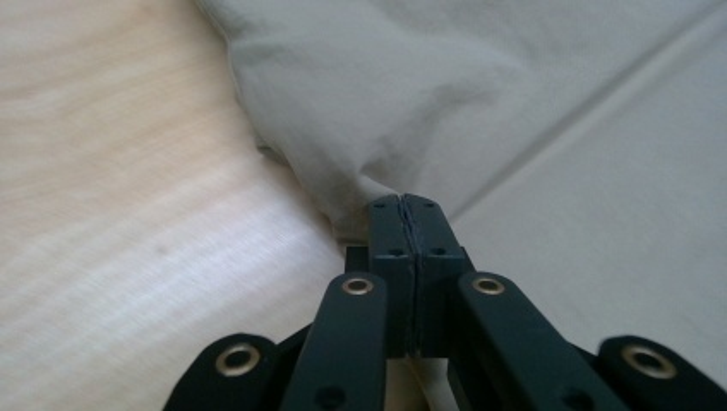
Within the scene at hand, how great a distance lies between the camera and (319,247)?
123 mm

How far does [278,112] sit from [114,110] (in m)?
0.075

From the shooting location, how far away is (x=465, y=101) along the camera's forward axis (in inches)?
5.23

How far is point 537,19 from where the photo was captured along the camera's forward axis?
0.542 feet

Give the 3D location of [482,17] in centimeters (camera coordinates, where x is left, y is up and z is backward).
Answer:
(-5.4, 8.4, -16.5)

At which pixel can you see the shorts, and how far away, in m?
[343, 129], 0.108 m

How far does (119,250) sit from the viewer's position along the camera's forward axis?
0.383 feet

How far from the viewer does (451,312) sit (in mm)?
74

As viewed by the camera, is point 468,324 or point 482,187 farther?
point 482,187

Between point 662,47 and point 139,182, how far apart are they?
0.763ft

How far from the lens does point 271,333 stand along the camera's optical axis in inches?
4.36

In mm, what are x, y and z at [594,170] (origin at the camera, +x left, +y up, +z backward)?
(-82, 12, -131)

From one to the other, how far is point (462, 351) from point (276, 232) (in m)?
0.075

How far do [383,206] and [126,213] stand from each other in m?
0.088

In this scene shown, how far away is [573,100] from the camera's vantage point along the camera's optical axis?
147 millimetres

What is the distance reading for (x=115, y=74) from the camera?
0.147 meters

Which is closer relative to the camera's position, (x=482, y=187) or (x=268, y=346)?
(x=268, y=346)

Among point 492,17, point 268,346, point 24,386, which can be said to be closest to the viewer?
point 268,346
